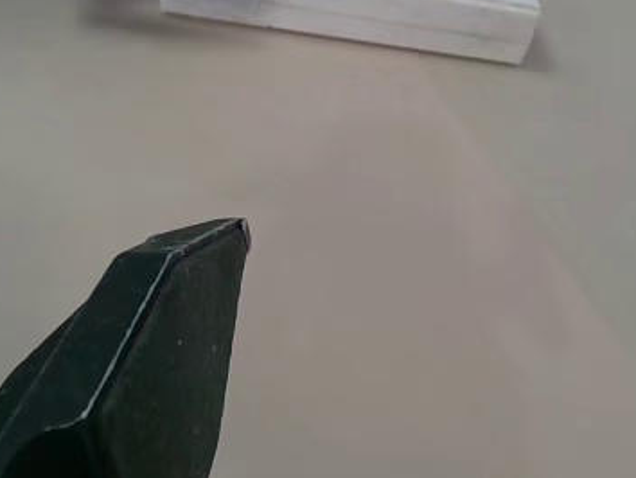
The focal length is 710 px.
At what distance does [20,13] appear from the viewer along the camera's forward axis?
0.988 feet

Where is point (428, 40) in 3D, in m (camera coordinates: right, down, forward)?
(0.053, -0.096, 0.335)

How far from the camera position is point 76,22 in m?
0.30

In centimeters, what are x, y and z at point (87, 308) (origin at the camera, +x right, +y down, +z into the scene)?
(-2.2, 0.6, 7.3)

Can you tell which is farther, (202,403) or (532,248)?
(532,248)

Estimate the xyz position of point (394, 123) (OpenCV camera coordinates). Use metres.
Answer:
(0.033, -0.050, 0.306)

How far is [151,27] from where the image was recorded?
1.026 ft

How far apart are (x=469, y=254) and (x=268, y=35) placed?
145mm

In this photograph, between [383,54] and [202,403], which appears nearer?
[202,403]

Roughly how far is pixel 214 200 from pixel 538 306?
119 mm

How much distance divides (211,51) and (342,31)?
0.06 m

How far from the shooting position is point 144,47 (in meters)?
0.30

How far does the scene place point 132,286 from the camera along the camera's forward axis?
75 millimetres

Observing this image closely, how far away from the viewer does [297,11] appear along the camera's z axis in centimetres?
31.8

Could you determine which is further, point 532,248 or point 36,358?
point 532,248

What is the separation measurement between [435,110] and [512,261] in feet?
0.29

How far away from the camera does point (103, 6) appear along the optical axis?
1.037 feet

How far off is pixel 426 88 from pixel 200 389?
10.44 inches

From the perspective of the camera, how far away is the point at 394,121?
1.007 feet

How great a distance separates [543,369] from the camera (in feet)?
0.76
